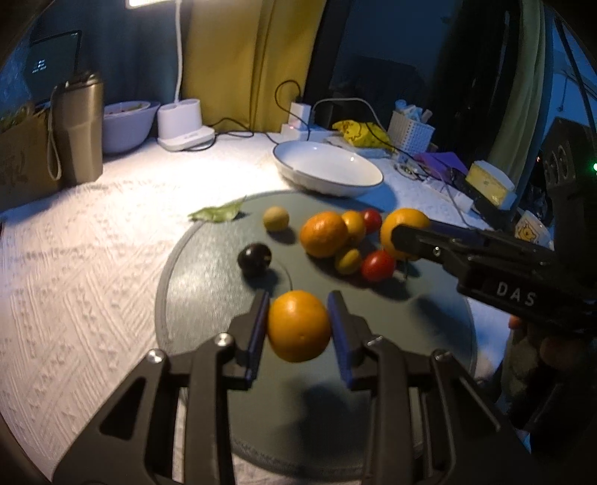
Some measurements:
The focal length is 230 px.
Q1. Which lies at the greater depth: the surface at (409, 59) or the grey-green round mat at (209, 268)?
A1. surface at (409, 59)

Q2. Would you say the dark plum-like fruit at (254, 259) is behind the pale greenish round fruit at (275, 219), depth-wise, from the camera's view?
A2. nope

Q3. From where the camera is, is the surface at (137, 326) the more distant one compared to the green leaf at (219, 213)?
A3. nope

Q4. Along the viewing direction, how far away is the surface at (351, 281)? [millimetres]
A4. 201

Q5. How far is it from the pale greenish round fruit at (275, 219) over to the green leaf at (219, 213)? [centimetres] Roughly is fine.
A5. 6

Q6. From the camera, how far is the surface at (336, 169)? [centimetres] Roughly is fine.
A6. 37

